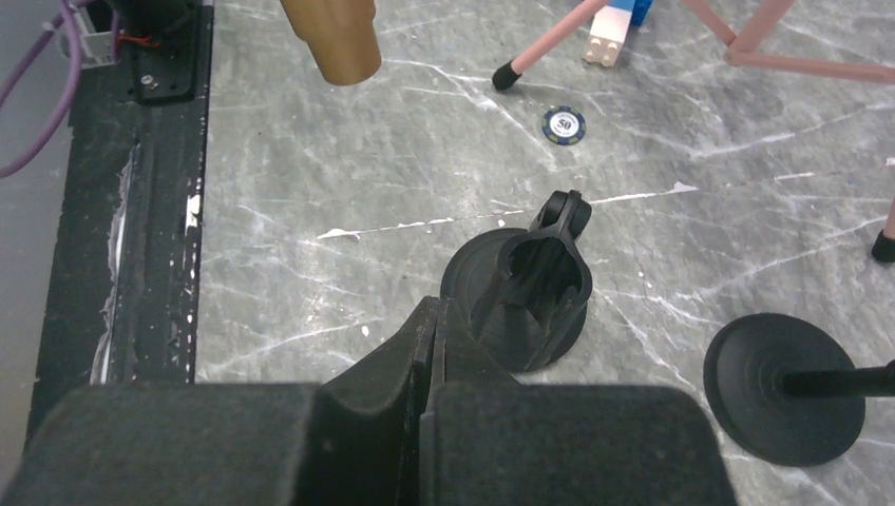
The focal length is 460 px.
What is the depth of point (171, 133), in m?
0.421
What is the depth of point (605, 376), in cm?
34.8
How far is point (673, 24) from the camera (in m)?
0.459
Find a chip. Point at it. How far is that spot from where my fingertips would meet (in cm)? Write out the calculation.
Where the fingertips would meet: pixel (438, 308), depth ≈ 14.9 cm
Chip: pixel (564, 127), depth ≈ 41.8 cm
Ahead = object depth - fingertip depth = 41.8 - 14.9 = 26.9 cm
Right of the fingertips ≈ 10.5 cm
Down from the fingertips ≈ -13.2 cm
Straight-line distance = √(ahead² + right² + down²) = √(26.9² + 10.5² + (-13.2)²) = 31.8 cm
